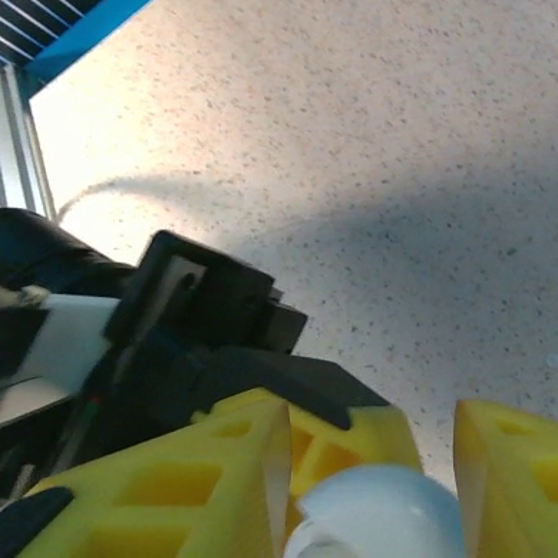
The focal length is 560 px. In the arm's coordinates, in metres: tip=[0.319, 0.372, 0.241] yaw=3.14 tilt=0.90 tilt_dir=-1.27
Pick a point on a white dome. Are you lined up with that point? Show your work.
White dome: at (383, 518)
Going straight down, the gripper lands at: (524, 438)
Offset right in the image: about -0.007 m
Offset up in the image: about -0.016 m
Image right, in the arm's axes = (cos(yaw), sin(yaw)) = (cos(3.14), sin(3.14)) = (-1.000, 0.002)
Image up, in the arm's axes = (-sin(yaw), cos(yaw)) = (-0.002, -1.000)
Move = offset right * image right + offset up * image up = -0.007 * (-1.000, 0.002) + (-0.016) * (-0.002, -1.000) = (0.007, 0.016) m
Goal = tip + move = (0.319, 0.372) + (0.007, 0.016) = (0.326, 0.388) m
Distance to move = sqrt(0.007^2 + 0.016^2) = 0.017 m
Lined up (within 0.02 m)? 0.017 < 0.02, so yes
